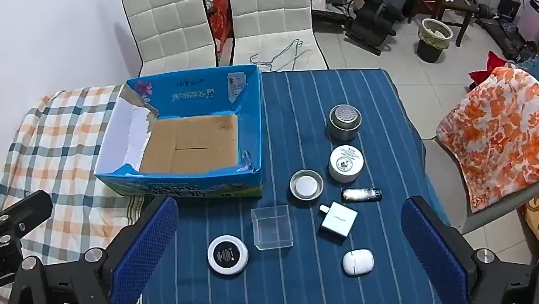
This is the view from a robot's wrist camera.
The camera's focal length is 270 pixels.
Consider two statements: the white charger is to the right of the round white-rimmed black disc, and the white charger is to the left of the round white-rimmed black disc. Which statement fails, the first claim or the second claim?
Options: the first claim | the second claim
the second claim
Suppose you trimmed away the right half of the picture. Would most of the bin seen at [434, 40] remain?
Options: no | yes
no
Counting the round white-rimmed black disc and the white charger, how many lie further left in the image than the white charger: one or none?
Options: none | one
one
